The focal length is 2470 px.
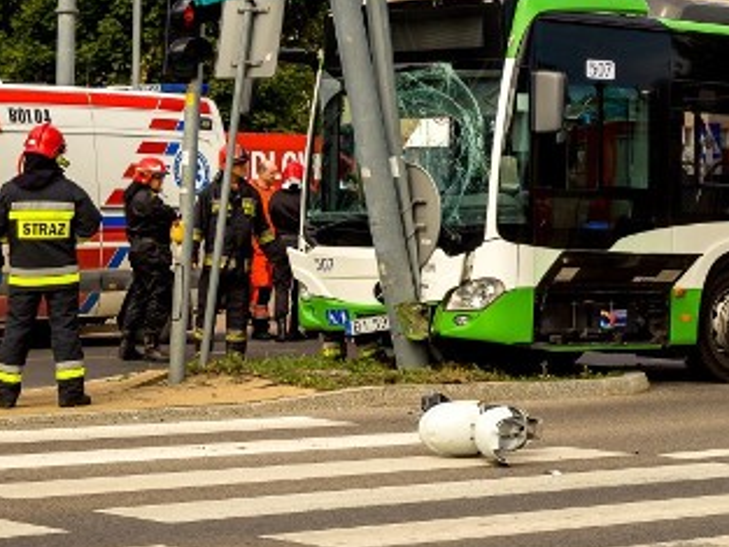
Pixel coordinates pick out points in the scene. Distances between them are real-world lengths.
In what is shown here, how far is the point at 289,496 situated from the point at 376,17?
6967 mm

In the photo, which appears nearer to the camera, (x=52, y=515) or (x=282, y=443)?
(x=52, y=515)

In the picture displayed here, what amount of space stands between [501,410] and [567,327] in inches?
205

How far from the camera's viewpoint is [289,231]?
25.8 metres

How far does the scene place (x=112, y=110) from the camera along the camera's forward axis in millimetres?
26473

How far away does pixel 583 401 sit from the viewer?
59.2 feet

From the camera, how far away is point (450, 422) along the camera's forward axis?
13765 mm

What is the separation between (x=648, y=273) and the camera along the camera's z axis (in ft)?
63.3

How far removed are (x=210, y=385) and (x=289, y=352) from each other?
652cm

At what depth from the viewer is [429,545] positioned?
1066cm

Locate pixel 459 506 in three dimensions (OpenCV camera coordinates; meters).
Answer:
(0.46, 1.12, 11.97)

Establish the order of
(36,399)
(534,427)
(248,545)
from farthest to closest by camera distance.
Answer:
(36,399) > (534,427) > (248,545)

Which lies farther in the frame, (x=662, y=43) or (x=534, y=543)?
(x=662, y=43)

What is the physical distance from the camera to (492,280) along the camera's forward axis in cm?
1849

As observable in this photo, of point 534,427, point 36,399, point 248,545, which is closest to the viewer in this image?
point 248,545

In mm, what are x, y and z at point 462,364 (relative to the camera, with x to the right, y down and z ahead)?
(770, 715, 19469)

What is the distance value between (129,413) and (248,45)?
322 cm

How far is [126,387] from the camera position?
17.9 m

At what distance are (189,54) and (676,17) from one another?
3983mm

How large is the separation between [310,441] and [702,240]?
19.1 feet

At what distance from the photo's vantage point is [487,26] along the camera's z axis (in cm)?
1883

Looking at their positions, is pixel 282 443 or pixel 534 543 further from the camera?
pixel 282 443

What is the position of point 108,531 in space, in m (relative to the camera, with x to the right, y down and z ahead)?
(-1.12, 1.14, 11.04)
